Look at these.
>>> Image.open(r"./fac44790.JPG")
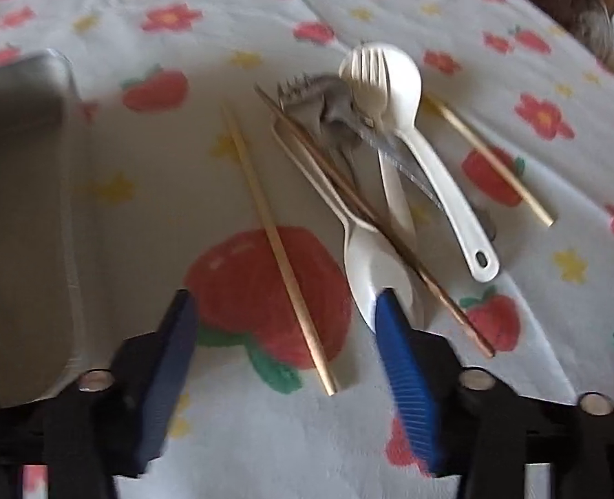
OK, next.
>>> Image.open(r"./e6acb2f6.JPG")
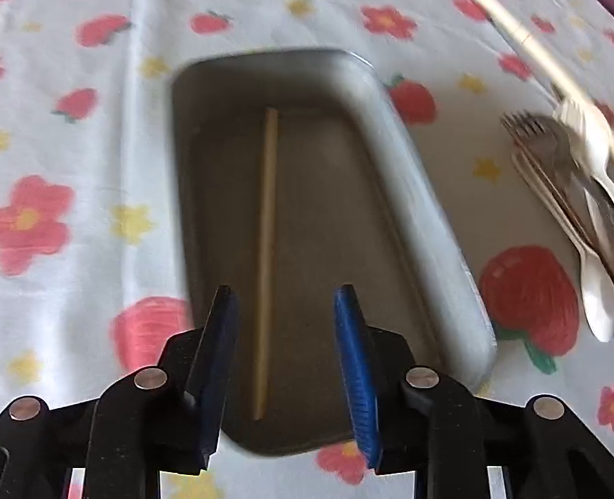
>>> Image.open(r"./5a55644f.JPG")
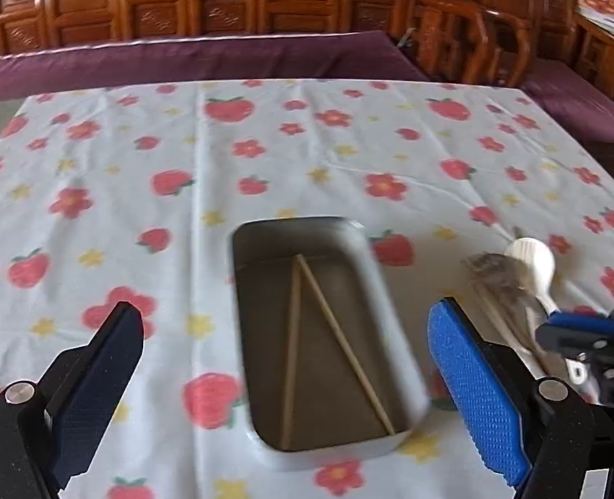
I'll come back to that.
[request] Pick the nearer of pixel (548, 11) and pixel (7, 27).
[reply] Pixel (7, 27).
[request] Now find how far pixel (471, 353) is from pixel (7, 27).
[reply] 1574 millimeters.
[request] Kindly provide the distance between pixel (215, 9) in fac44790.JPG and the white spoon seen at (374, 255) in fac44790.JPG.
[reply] 284 millimeters.
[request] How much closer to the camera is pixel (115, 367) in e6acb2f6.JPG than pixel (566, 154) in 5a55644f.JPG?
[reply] 440 millimeters.
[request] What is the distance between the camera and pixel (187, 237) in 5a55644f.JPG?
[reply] 432 millimeters.
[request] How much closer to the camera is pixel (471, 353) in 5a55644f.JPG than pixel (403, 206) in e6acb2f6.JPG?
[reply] 139 millimeters.
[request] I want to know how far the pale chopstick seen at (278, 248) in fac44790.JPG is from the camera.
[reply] 213 millimeters.
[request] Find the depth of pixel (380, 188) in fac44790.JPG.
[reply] 242 millimeters.
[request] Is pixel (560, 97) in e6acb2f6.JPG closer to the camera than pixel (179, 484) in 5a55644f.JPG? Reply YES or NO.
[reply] NO.
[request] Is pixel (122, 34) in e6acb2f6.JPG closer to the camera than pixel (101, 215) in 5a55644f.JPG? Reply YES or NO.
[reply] YES.
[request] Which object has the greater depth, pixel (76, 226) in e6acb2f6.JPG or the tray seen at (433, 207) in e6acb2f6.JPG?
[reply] Pixel (76, 226) in e6acb2f6.JPG.
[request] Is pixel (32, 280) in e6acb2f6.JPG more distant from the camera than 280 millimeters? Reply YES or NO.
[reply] NO.
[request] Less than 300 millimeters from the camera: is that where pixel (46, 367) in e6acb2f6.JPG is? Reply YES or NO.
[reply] YES.
